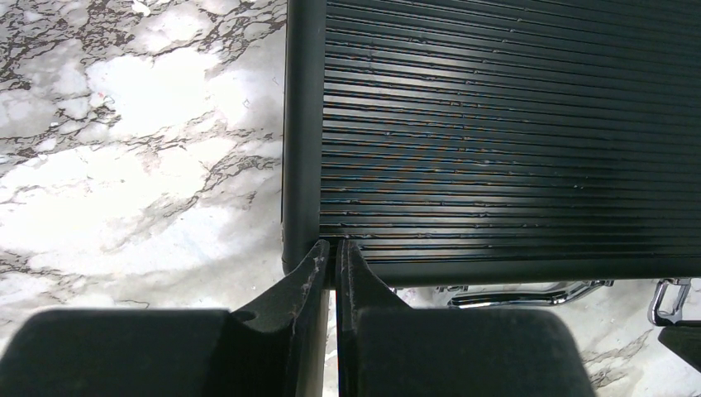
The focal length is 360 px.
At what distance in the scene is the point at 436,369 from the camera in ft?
0.100

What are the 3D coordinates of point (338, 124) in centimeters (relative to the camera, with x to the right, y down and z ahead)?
(-0.6, -3.3, 15.1)

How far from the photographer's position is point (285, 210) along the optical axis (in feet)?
0.503

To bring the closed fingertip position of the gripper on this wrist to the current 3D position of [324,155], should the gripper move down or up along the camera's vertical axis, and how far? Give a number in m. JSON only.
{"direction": "up", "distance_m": 0.038}

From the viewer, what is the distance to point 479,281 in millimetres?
172

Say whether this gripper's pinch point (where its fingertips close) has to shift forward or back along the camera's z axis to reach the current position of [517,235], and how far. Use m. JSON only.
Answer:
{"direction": "forward", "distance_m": 0.023}

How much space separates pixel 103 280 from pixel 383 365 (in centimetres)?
21.7

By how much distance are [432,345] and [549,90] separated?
17.5 centimetres

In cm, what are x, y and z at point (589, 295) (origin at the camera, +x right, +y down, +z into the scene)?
(17.7, 7.0, 26.6)

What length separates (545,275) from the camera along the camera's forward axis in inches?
7.01

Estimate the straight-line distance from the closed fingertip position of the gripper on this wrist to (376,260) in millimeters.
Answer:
21

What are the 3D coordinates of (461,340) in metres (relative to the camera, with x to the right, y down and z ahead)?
(0.010, 0.012, 0.032)

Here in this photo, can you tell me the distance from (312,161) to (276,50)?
8.9 centimetres

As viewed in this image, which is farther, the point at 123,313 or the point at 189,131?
the point at 189,131

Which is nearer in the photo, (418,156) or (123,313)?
(123,313)

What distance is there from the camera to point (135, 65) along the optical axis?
0.186 metres

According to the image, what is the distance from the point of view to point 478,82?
0.531 ft

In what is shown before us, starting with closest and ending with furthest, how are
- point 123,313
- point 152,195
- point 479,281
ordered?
1. point 123,313
2. point 479,281
3. point 152,195

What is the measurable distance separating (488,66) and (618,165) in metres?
0.087

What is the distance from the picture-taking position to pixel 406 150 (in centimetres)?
15.7

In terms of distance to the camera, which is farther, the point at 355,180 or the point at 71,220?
the point at 71,220

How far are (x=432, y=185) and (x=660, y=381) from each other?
29.6 centimetres

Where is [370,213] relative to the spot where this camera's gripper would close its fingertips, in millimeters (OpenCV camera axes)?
(15, -14, 7)

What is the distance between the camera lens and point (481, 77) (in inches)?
6.38

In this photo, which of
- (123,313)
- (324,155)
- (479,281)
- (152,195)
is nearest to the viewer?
(123,313)

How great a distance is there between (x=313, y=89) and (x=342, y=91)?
1.2 centimetres

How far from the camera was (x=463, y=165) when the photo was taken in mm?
163
